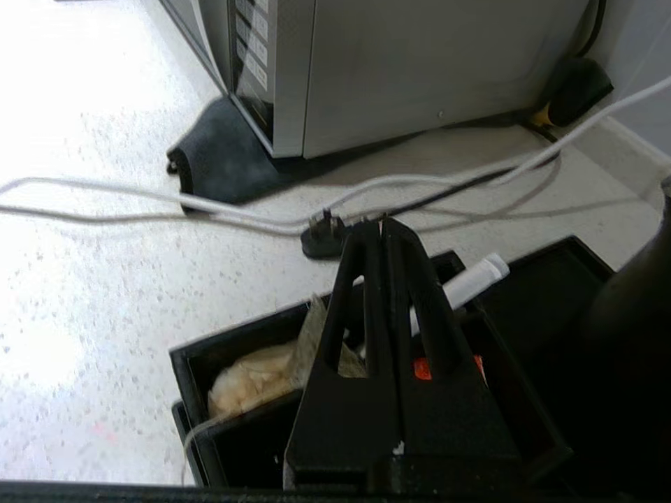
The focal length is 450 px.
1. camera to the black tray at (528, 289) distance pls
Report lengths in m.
0.366 m.
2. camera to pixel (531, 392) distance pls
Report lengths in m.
0.230 m.
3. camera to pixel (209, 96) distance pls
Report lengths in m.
0.498 m.
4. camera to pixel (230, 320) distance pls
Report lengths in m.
0.315 m.
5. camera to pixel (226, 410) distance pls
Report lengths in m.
0.202 m.
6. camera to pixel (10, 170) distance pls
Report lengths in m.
0.385 m.
